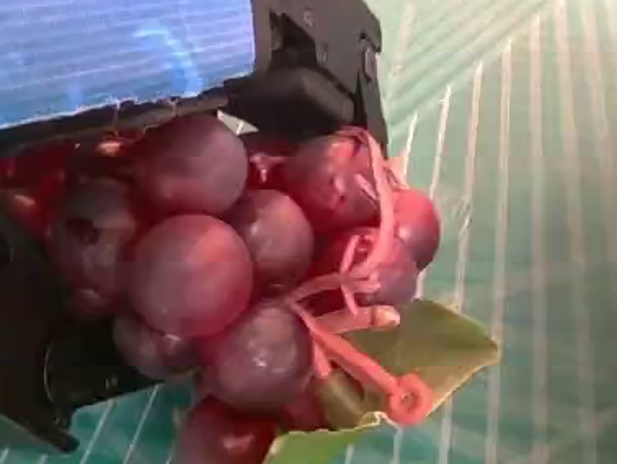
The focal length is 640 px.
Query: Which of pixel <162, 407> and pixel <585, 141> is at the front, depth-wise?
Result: pixel <162, 407>
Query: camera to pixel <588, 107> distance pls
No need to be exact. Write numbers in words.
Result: nine inches
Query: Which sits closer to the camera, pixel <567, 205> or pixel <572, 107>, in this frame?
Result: pixel <567, 205>
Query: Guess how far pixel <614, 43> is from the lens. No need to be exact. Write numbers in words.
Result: ten inches
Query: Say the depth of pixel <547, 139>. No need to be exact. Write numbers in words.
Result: nine inches
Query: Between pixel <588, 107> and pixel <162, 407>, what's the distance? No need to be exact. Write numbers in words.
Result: seven inches
